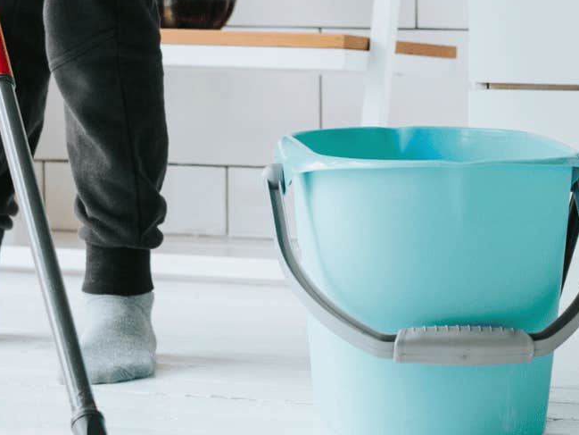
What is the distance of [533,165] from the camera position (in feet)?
4.89

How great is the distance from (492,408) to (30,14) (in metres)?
0.71

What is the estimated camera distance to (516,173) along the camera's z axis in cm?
149

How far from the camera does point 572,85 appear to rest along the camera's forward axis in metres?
2.15

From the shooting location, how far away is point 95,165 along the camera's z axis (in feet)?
5.96

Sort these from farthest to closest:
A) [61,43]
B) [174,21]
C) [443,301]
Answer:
[174,21] → [61,43] → [443,301]

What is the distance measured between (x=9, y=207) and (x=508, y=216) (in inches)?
28.1

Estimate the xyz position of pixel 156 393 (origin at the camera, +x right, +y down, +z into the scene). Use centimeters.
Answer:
(-13, 18, 177)

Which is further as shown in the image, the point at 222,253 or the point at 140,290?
the point at 222,253

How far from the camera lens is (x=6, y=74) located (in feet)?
4.63

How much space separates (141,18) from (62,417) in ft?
1.40

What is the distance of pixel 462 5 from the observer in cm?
275

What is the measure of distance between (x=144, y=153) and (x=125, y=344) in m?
0.20

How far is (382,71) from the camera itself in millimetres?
2341

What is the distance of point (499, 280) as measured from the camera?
4.92ft

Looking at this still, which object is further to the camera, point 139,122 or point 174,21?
point 174,21

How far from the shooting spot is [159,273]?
2.45 m

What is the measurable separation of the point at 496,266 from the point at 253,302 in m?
0.88

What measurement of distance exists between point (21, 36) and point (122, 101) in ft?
0.61

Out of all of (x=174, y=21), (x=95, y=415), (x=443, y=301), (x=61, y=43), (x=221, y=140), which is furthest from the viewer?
(x=221, y=140)

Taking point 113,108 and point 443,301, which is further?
point 113,108

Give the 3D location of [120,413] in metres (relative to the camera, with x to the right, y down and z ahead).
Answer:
(-0.16, 0.19, 1.68)

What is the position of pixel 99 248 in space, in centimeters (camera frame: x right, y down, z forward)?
(-20, 3, 185)
